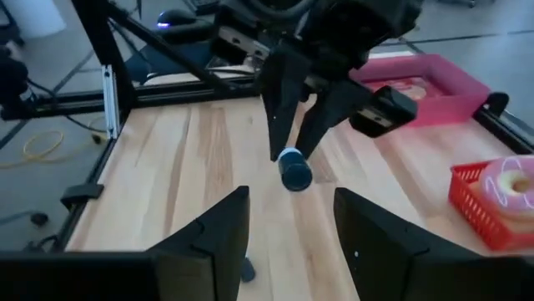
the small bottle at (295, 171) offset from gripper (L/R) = Right 0.2 inches
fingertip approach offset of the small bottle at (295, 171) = 1.9 inches
